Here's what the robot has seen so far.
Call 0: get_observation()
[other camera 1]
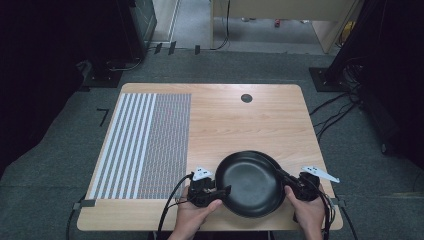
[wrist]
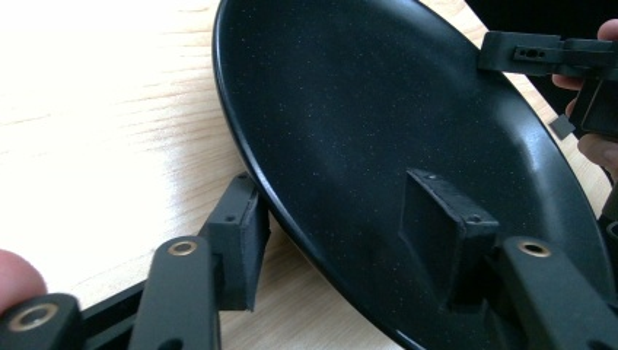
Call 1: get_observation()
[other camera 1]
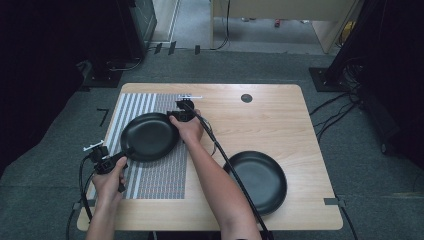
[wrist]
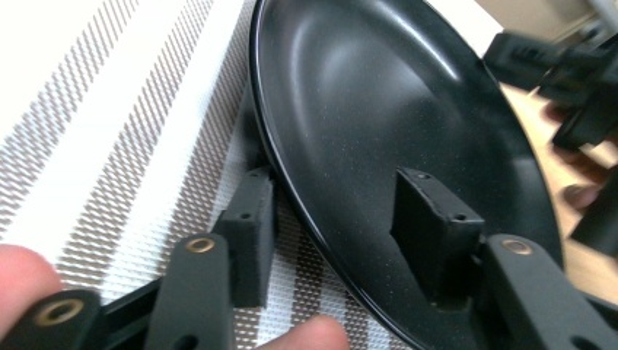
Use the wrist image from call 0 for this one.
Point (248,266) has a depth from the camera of seventy-seven millimetres.
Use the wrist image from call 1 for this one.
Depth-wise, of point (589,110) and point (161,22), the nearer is point (161,22).
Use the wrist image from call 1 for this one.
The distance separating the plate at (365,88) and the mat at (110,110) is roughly one hundred twenty-four millimetres.
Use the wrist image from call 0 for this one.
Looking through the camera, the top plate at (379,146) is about one hundred seventy-three millimetres away.
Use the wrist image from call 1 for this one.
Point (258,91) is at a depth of eighty-five millimetres.
